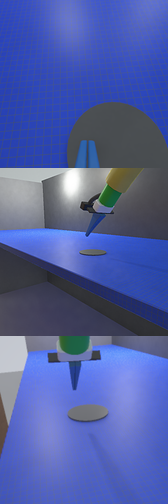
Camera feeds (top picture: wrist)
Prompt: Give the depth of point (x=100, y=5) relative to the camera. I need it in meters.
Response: That's 0.243 meters.

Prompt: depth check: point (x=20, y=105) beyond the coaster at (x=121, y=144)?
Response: Yes

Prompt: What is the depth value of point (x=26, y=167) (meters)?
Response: It's about 0.134 meters away.

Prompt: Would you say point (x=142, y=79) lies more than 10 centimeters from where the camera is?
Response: Yes

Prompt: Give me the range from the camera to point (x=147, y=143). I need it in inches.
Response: I'd estimate 5.3 inches.

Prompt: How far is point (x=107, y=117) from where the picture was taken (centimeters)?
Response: Somewhere near 14.9 centimeters.

